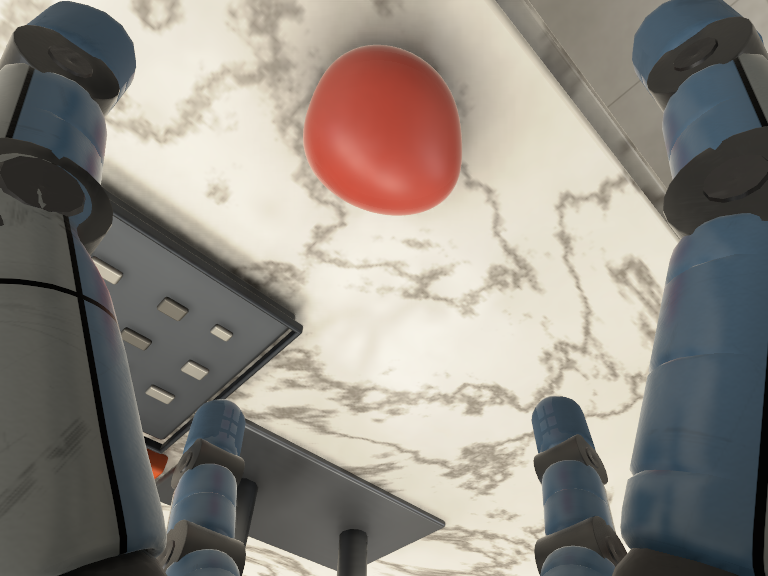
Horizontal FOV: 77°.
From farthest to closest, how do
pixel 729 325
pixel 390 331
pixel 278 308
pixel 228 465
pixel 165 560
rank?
pixel 390 331 > pixel 278 308 > pixel 228 465 > pixel 165 560 > pixel 729 325

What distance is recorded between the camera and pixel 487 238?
29.5 cm

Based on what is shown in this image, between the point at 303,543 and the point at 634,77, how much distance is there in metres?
1.193

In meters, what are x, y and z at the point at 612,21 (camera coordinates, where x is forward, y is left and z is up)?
(1.058, -0.503, 0.587)

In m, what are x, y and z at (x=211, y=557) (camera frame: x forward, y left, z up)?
(0.115, 0.041, -0.065)

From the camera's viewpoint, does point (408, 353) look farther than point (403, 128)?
Yes

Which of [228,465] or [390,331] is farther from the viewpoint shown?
[390,331]

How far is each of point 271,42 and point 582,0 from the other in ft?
3.488

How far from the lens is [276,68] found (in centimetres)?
23.5

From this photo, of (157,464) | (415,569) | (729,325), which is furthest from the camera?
(415,569)

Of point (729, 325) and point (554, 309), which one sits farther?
point (554, 309)

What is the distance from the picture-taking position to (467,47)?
0.230m

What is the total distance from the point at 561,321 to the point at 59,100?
1.051ft

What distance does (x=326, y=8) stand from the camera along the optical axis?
0.220m

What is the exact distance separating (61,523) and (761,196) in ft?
0.259

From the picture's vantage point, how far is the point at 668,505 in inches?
1.73

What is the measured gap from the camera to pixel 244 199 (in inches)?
10.94

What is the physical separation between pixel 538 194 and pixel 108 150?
24.0cm

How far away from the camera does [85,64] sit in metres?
0.083

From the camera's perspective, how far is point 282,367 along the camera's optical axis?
0.362 metres

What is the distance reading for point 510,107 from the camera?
0.248 meters

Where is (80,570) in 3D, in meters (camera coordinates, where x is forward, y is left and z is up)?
(0.041, 0.026, -0.024)

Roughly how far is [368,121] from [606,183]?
6.03 inches
